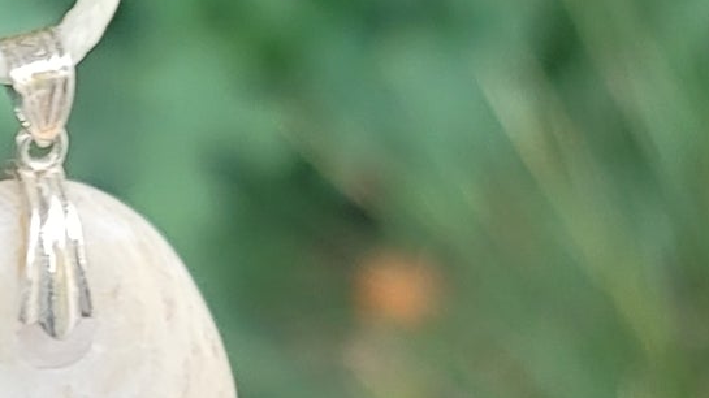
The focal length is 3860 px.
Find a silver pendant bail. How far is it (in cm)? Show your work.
Location: (46, 186)
Endpoints: (33, 33), (57, 338)
Size in pixels = sqrt((57 - 33)^2 + (338 - 33)^2) = 306 px
Real size: about 1.5 cm
Depth = focal length * real size / size in pixels = 3860 * 1.5 / 306 = 18.9 cm
